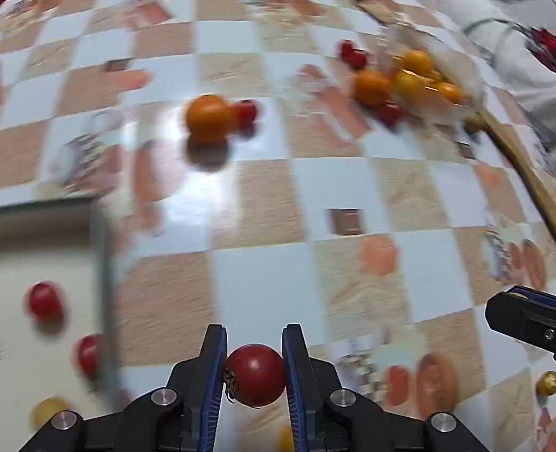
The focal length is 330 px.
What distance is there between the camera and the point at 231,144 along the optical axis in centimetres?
23.5

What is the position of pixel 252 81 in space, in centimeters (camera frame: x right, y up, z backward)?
(-2.1, 12.7, -26.8)

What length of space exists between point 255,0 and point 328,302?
359mm

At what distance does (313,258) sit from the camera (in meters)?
0.21

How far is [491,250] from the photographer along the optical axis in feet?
0.80

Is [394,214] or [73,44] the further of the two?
[73,44]

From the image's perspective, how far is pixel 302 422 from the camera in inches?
2.70

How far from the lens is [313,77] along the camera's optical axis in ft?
0.93

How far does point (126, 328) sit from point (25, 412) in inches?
3.44

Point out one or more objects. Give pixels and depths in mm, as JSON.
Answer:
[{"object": "orange", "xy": [209, 118], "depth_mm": 207}, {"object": "long wooden board", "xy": [534, 193], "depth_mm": 284}, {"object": "red cherry tomato", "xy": [254, 375], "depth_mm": 100}]

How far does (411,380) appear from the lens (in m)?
0.19

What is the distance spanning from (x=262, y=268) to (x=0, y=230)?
178 millimetres

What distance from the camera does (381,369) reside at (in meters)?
0.19

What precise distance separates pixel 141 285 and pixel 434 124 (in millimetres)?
300

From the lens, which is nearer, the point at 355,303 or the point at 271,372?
the point at 271,372

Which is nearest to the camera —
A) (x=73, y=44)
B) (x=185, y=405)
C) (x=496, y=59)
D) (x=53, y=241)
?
(x=185, y=405)

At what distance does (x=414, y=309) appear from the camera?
0.680ft

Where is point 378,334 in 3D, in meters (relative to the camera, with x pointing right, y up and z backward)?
(0.065, -0.068, -0.196)
